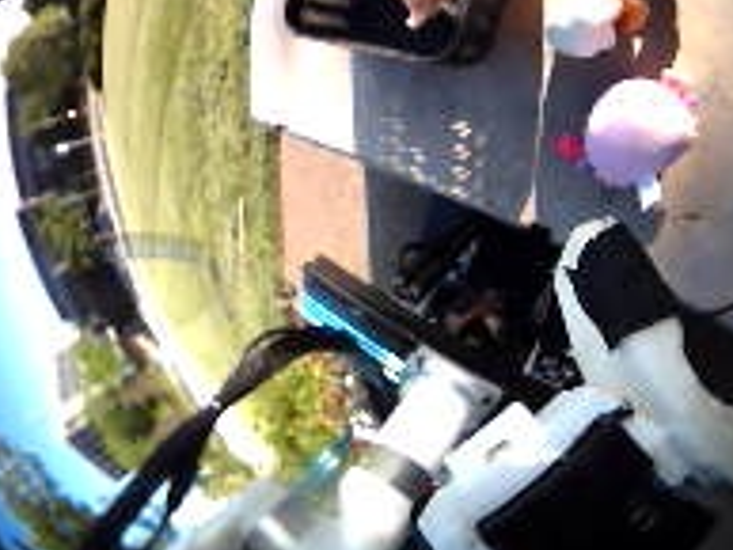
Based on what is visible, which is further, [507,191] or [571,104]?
[507,191]

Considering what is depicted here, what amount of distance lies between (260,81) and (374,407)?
84.3 cm

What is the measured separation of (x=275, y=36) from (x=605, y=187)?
728 mm

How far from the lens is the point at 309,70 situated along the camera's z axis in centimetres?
50.2

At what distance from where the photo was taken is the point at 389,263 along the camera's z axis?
1385mm

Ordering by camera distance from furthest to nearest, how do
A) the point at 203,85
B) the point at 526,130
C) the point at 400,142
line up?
the point at 203,85
the point at 400,142
the point at 526,130

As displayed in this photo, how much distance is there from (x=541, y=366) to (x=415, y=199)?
34.61 inches

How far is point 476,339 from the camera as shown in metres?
0.588

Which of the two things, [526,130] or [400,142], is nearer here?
[526,130]

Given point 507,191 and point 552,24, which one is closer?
point 552,24

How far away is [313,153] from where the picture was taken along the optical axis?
53.12 inches

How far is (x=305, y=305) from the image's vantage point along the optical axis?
1.810 feet

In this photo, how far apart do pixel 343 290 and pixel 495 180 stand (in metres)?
0.295

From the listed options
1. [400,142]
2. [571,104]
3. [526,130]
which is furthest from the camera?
[400,142]

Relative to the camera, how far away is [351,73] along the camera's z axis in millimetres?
450

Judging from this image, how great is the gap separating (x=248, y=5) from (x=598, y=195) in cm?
191.4

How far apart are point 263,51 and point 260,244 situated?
1.686m

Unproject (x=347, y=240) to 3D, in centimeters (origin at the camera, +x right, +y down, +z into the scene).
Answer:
(-10.1, -17.4, 149.8)

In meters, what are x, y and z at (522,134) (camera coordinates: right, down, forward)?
(0.218, -0.193, 0.335)

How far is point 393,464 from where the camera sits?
1.120ft

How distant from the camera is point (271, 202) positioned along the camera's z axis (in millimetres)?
1795

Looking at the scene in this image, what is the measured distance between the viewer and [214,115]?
1816 mm

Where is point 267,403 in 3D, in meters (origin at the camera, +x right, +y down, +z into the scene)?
(-0.697, 0.912, 1.949)
